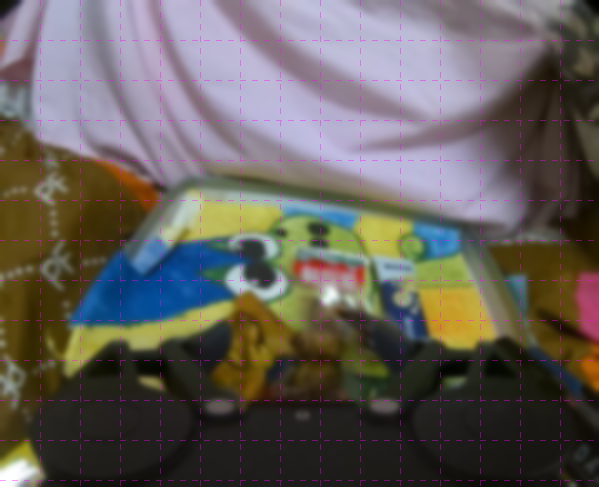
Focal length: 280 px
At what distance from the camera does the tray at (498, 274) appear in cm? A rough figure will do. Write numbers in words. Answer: Twenty-four centimetres
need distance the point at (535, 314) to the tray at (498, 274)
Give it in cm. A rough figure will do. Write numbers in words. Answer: Six centimetres
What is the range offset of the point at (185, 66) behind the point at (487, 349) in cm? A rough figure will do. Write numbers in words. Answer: Fourteen centimetres
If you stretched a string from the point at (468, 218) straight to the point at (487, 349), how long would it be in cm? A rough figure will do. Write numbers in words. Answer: Twenty-six centimetres
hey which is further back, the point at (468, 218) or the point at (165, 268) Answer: The point at (468, 218)
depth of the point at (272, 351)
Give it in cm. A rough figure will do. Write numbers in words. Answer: Eighteen centimetres
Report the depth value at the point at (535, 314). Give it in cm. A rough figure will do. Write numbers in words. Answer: Nineteen centimetres
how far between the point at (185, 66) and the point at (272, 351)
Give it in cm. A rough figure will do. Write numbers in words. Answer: Twenty-eight centimetres
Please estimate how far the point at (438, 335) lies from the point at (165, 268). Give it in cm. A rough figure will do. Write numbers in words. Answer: Twenty-five centimetres
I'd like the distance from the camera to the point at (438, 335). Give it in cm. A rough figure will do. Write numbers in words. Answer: Twenty-one centimetres
